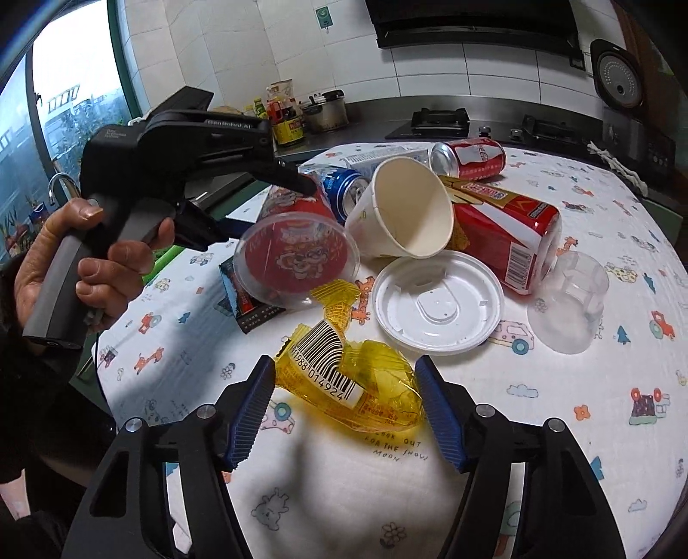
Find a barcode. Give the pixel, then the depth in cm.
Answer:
[344,378], 11.1 cm

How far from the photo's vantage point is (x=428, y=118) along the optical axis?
77.0 centimetres

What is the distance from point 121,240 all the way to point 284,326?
14.4 cm

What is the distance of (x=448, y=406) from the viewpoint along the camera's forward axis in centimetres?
7.7

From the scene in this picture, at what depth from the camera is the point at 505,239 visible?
15.6 cm

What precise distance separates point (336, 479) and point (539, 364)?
0.14m

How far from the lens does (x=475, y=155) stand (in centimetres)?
29.9

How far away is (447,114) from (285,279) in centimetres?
95.3

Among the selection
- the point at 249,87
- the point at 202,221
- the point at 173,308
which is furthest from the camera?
the point at 249,87

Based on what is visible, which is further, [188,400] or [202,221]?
[202,221]

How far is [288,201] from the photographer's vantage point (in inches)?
7.46

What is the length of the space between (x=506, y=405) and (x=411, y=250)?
128 mm

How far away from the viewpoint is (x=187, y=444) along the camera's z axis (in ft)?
0.18

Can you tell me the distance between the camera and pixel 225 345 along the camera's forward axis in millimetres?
214

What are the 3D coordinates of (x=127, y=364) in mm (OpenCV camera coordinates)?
(-249, 83, 222)

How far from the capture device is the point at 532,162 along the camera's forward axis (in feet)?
1.27

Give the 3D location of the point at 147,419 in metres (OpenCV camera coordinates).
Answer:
(-0.172, 0.111, 0.166)

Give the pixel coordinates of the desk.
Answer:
(591,387)

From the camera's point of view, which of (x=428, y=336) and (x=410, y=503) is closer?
(x=410, y=503)
